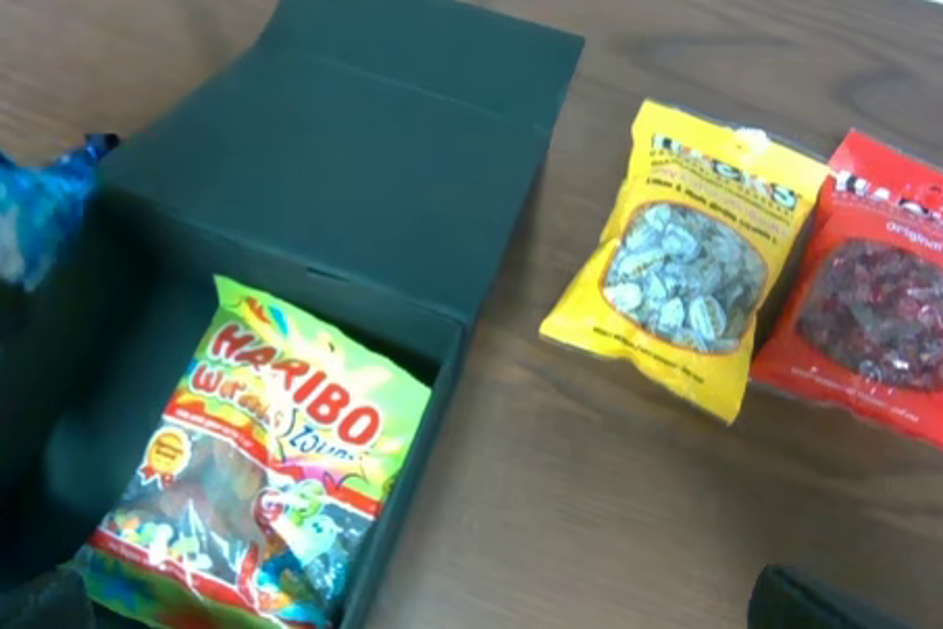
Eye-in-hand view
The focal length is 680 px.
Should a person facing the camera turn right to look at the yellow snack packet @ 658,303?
No.

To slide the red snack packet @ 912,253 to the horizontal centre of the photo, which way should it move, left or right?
Left.

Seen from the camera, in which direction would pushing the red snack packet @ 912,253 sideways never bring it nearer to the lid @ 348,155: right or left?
Right.

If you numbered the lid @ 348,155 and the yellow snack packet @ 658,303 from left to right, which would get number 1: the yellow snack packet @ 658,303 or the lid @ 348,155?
The lid.

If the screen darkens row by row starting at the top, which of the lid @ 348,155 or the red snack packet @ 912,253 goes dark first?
The lid.

